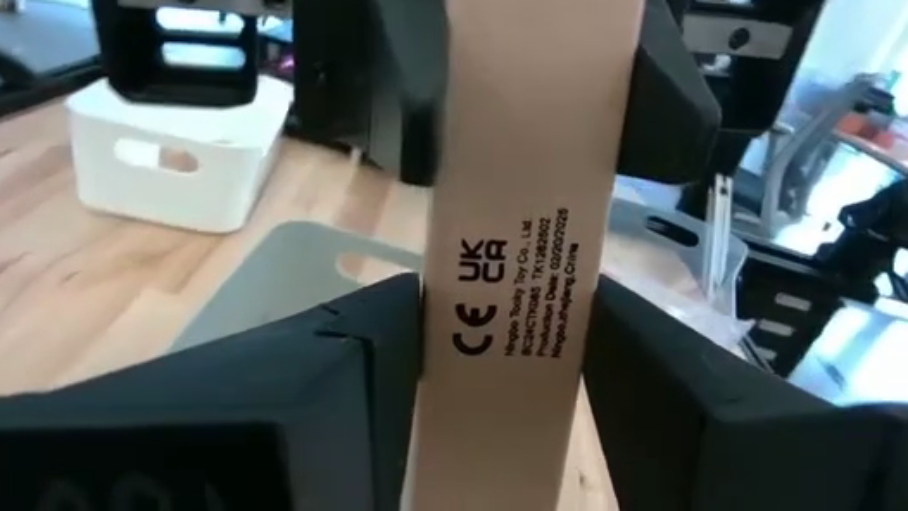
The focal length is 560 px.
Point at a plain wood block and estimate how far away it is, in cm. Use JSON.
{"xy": [535, 149], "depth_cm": 10.1}
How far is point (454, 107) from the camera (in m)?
0.099
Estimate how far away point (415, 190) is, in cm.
63.6
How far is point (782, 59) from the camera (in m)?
0.165
